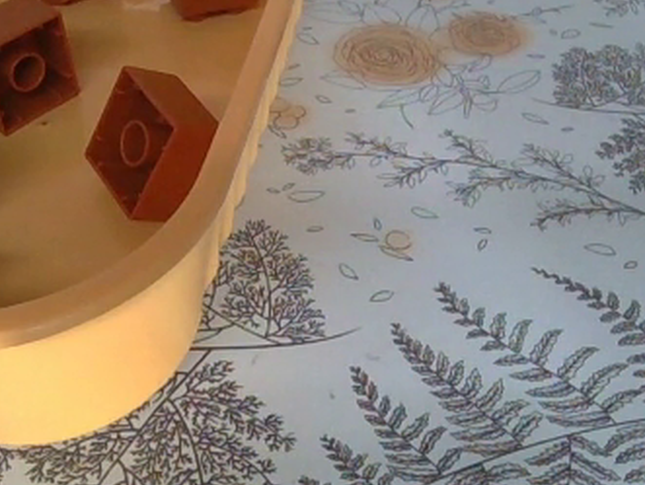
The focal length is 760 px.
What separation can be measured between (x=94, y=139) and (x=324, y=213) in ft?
0.236

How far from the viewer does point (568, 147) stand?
260mm

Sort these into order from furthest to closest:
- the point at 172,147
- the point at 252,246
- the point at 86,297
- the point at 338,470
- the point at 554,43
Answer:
the point at 554,43
the point at 252,246
the point at 172,147
the point at 338,470
the point at 86,297

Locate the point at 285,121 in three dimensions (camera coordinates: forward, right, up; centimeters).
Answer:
(26.0, -1.3, 4.1)

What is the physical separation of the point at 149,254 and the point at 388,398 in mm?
84

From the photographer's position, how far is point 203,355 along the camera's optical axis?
196 millimetres

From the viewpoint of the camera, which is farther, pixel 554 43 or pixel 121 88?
pixel 554 43

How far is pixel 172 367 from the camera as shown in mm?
177

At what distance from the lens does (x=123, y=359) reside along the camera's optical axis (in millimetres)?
150

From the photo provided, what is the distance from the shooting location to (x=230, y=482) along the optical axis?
17.4 centimetres

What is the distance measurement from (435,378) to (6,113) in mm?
158

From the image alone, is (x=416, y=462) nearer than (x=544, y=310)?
Yes

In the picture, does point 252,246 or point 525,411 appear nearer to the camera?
point 525,411

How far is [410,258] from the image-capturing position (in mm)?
223

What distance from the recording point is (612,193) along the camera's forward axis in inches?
9.70

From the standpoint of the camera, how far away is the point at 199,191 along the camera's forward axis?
14.2 centimetres

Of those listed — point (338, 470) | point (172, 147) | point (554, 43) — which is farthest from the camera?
point (554, 43)

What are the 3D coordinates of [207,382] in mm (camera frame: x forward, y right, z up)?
(190, -29, -35)

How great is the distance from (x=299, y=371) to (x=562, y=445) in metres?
0.066

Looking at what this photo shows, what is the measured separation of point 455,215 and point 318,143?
0.169 ft

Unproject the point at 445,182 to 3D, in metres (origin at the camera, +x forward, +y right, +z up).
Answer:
(0.245, 0.038, 0.019)

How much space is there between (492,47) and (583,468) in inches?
6.69

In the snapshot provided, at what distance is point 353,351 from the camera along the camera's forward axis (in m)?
0.200
